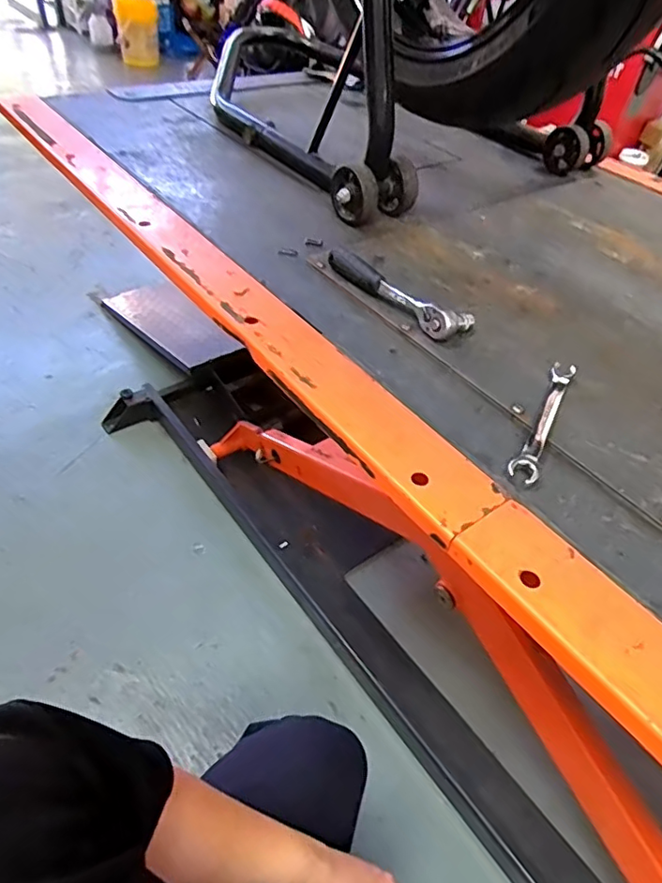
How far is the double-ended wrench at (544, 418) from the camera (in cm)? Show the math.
Edge pixels: (568, 366), (525, 487)
True span across the view ≈ 11.4 cm
Span in the image = √((568 - 525)² + (487 - 366)²) = 128 px
Focal length ≈ 570 px
Distance from the camera = focal length × true span / span in the image = 570 × 11.4 / 128 = 50.8 cm
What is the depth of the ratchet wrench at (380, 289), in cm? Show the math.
Edge pixels: (327, 259), (469, 332)
True span across the view ≈ 17.5 cm
Span in the image = √((469 - 327)² + (332 - 259)²) = 160 px
Distance from the camera = focal length × true span / span in the image = 570 × 17.5 / 160 = 62.3 cm
